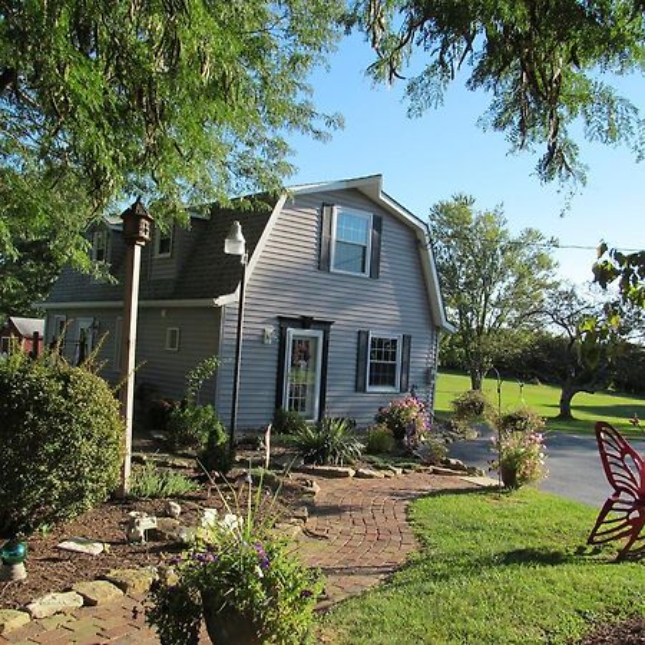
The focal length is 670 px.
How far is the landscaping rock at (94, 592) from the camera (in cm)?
425.0
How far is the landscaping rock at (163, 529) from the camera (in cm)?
547.9
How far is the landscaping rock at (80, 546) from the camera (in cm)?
507.8
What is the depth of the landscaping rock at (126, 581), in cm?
448.0
